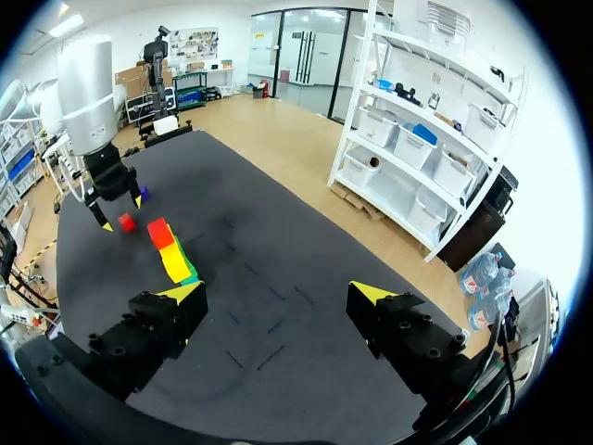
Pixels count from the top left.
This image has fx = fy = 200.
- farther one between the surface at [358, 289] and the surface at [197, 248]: surface at [197, 248]
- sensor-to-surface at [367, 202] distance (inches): 61.6
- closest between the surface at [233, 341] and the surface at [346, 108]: surface at [233, 341]
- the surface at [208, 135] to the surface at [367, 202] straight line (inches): 53.3
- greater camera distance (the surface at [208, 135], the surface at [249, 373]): surface at [208, 135]
